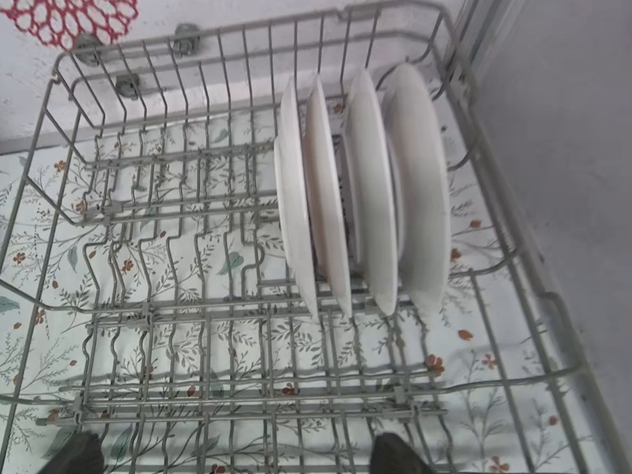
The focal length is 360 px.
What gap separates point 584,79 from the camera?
15.24 inches

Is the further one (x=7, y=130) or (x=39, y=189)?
(x=7, y=130)

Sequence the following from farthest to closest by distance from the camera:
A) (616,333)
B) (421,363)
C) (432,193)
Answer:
(616,333) > (421,363) > (432,193)

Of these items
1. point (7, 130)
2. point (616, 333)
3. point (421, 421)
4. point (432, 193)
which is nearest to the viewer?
point (432, 193)

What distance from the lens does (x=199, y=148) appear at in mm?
441

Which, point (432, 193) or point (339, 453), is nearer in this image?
point (432, 193)

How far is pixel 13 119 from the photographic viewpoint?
17.45 inches

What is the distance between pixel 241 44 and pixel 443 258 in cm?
34.6

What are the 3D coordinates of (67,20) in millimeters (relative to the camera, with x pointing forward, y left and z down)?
(371, 284, -235)

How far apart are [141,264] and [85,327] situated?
0.082 meters

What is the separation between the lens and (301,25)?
0.443 meters

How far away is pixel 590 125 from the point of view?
38.8cm

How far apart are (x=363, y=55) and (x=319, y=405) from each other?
1.266ft

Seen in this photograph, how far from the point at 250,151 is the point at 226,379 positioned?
248 mm

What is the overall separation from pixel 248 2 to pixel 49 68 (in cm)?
26.4

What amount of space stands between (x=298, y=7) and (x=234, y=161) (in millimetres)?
182

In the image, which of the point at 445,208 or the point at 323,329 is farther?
the point at 323,329

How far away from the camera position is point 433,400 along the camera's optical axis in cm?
33.3

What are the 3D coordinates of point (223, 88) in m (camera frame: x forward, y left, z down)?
(0.464, 0.123, -0.182)

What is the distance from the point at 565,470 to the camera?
1.044 ft

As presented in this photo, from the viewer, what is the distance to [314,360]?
1.114 feet

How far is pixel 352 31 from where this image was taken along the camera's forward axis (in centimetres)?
45.7

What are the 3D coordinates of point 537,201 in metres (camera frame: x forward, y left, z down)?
(0.458, -0.233, -0.035)
